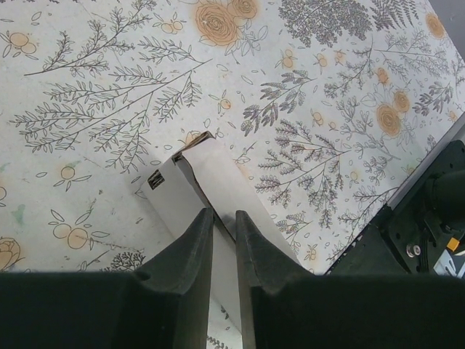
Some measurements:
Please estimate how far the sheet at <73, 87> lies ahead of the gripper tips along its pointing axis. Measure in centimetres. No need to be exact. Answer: 10
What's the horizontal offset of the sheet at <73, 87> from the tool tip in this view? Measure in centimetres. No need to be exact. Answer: 10 left
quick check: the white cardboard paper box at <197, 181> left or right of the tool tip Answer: left
